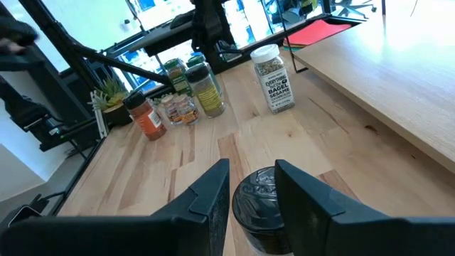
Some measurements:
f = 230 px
Can u tell how long the white-lidded jar @ (269, 64) is
I need it in inches. Digits only.
4.4
How long is the dark-lidded jar @ (200, 78), as best you can tell, in inches? Digits only.
4.3
Roughly how far is the dark-lidded jar @ (200, 78) from the white-lidded jar @ (269, 64) in the actual scene, in inches? Digits only.
5.7
Which of these is closer to the viewer: the white-lidded jar @ (269, 64) or the dark-lidded jar @ (200, 78)?
white-lidded jar
What does the white-lidded jar @ (269, 64) measure across, in inches? Digits only.
1.7
